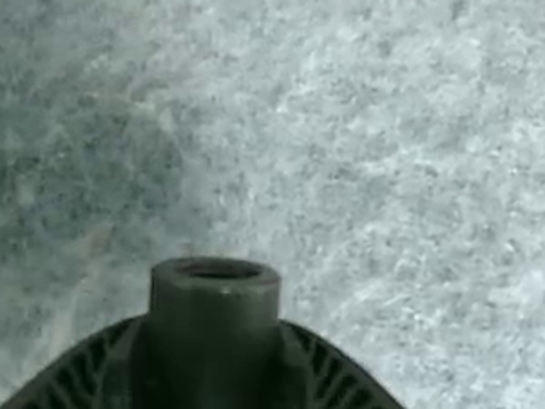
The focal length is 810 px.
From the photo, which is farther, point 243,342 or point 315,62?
point 315,62

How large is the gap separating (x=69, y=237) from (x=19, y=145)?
0.077 feet

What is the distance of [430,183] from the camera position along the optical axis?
0.599ft

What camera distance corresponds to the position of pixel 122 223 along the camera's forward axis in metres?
0.18

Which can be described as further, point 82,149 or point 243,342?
point 82,149

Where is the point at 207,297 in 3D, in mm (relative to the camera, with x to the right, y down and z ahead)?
(-9, 13, 112)

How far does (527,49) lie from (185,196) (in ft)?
0.28

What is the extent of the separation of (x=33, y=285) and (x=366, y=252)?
0.07 metres

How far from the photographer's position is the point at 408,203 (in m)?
0.18

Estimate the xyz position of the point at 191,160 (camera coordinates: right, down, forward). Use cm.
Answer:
(-1.8, -1.0, 18.0)

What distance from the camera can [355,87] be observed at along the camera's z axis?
0.18 metres

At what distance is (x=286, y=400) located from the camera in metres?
0.12

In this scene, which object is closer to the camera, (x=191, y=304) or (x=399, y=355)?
(x=191, y=304)

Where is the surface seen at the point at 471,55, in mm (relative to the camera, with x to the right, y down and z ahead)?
(46, -34, 188)

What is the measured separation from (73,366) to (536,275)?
0.362 ft

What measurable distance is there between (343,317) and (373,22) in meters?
0.07

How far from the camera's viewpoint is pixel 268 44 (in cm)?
18.5

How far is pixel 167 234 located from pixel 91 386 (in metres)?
0.07

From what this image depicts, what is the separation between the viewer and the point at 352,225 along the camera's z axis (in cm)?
18.0

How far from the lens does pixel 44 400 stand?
0.336ft

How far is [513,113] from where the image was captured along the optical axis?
0.19 m
